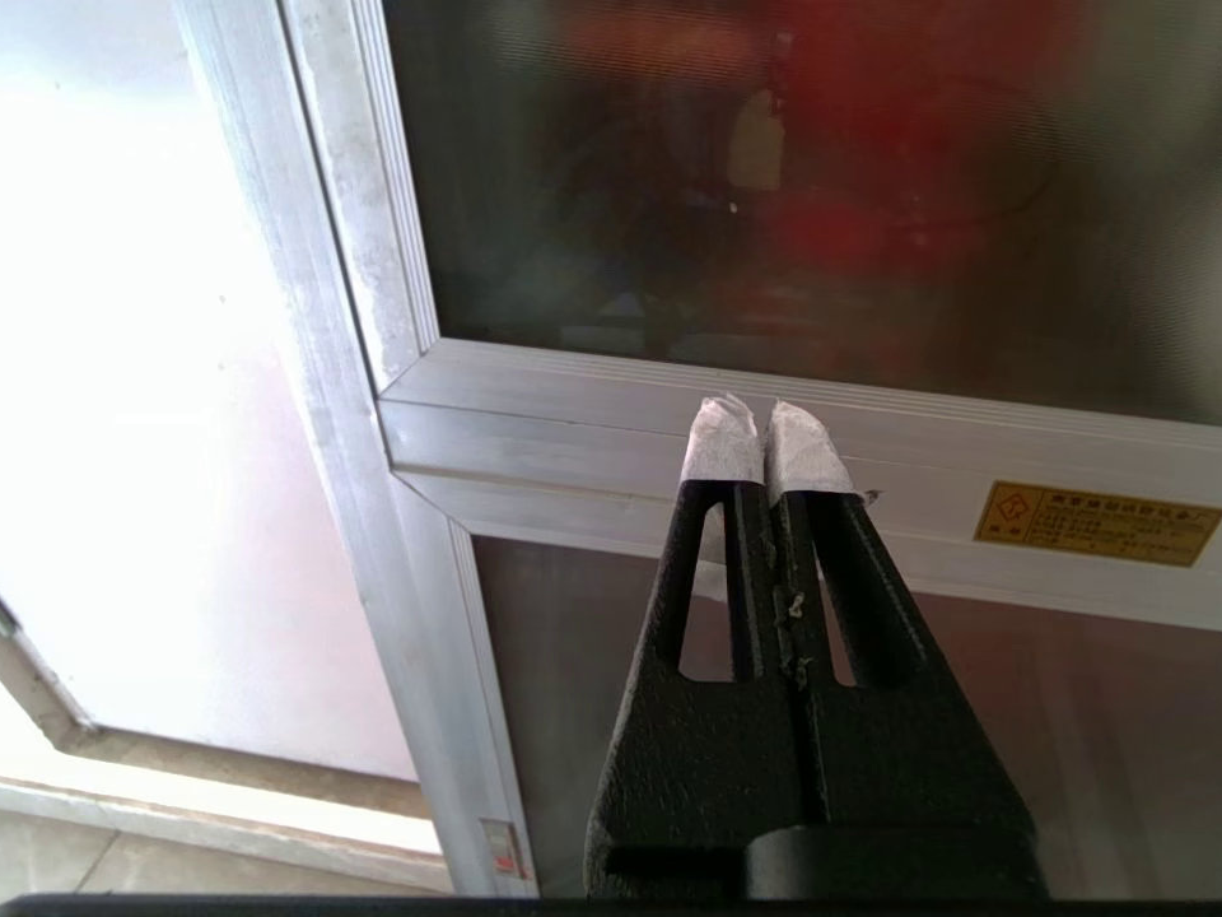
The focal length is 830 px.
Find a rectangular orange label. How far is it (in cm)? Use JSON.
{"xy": [1099, 524], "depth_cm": 34.9}
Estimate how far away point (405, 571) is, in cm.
42.2
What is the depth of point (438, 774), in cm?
55.5
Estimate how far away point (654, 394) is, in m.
0.34
